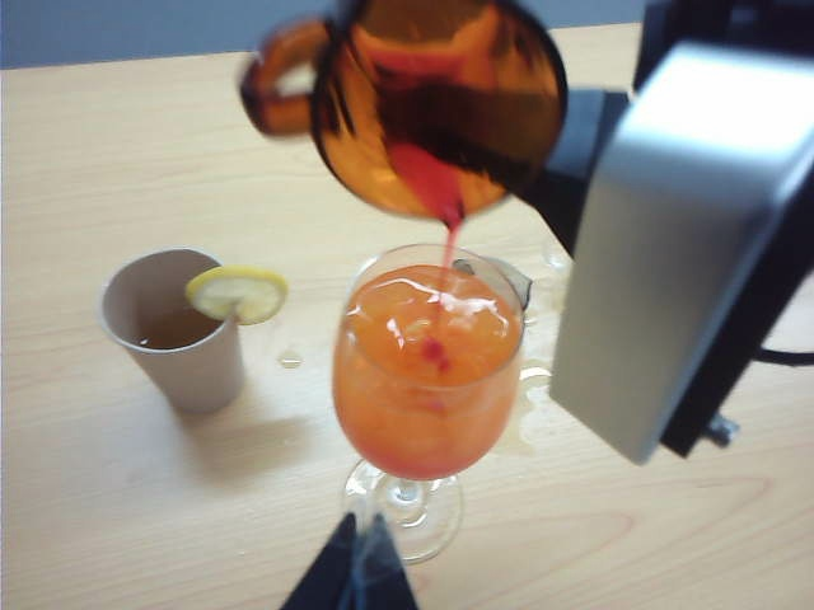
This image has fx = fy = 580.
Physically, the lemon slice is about 5.3 cm in length.
